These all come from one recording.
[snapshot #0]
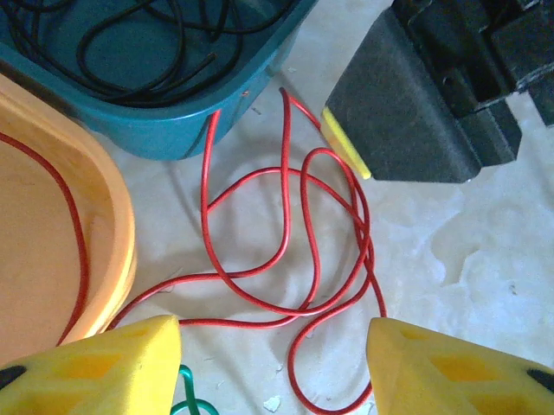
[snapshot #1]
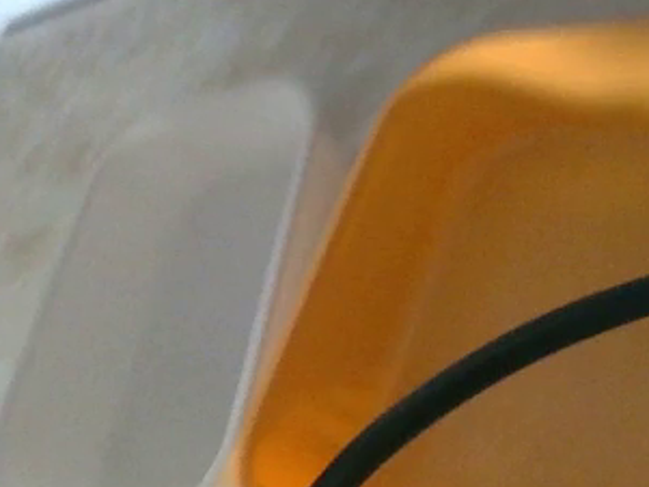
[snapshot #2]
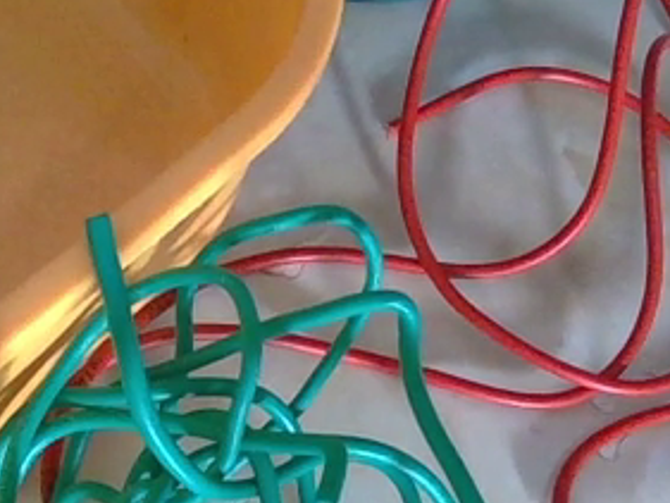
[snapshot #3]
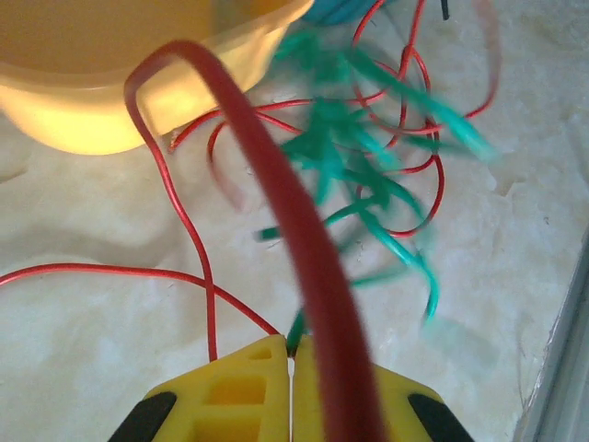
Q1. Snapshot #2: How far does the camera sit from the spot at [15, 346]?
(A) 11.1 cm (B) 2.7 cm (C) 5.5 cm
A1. (A) 11.1 cm

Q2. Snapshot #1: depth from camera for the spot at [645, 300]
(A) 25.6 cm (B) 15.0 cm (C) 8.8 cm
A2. (C) 8.8 cm

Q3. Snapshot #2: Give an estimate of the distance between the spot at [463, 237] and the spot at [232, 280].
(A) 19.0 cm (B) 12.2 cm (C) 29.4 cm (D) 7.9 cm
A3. (D) 7.9 cm

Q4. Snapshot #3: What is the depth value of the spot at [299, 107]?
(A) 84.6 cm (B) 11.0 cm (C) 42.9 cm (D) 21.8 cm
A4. (D) 21.8 cm

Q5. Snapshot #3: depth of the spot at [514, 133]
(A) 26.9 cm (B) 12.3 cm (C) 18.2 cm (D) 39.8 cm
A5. (A) 26.9 cm

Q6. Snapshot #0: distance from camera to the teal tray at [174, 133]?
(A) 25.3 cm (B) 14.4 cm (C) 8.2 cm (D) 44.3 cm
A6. (B) 14.4 cm

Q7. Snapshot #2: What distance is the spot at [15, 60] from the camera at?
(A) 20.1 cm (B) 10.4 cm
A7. (A) 20.1 cm

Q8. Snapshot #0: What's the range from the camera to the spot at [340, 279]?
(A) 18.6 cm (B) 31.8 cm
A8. (A) 18.6 cm

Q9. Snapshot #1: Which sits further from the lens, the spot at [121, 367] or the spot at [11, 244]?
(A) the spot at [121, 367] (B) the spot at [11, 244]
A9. (B) the spot at [11, 244]

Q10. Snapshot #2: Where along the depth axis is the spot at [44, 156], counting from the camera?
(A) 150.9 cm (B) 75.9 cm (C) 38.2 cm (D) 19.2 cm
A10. (D) 19.2 cm

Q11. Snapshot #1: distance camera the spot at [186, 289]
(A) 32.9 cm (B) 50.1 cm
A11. (B) 50.1 cm

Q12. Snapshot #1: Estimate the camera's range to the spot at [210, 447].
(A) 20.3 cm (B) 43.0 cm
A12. (B) 43.0 cm

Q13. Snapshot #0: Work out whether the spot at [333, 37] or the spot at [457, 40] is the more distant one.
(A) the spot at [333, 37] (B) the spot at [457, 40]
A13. (A) the spot at [333, 37]

